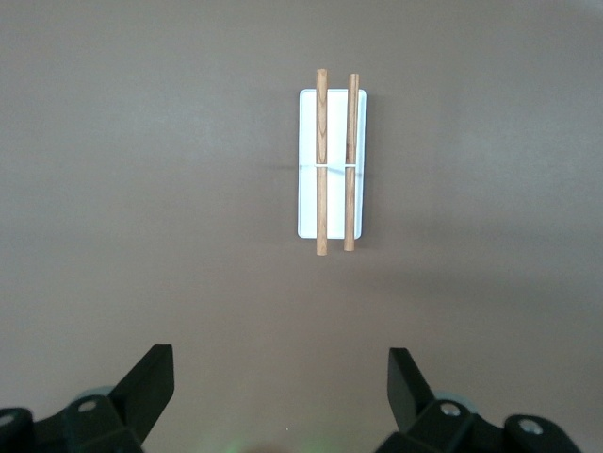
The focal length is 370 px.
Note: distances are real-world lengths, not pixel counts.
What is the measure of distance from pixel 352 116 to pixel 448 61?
21.0 centimetres

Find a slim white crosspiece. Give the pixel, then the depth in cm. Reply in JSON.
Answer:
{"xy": [322, 165], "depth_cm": 47.7}

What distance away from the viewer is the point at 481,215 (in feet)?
1.983

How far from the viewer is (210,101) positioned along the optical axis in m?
0.597

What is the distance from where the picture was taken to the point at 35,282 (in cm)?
66.1

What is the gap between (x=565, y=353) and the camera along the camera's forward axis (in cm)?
63.4

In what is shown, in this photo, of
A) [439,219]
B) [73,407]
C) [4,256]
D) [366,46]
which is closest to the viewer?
[73,407]

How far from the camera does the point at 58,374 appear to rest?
69.0cm

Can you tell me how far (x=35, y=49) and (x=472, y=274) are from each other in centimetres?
81.8

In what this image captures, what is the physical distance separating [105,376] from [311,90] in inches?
25.20

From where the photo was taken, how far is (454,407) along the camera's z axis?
107mm

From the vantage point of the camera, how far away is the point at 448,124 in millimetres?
584

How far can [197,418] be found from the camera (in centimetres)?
69.1

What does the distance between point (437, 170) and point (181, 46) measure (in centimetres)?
46.1

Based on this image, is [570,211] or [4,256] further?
[4,256]

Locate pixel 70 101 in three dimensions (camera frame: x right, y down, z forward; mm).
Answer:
(-393, -216, 606)

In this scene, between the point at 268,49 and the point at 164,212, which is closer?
the point at 268,49

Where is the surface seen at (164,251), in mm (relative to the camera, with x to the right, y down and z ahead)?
(-247, 37, 642)
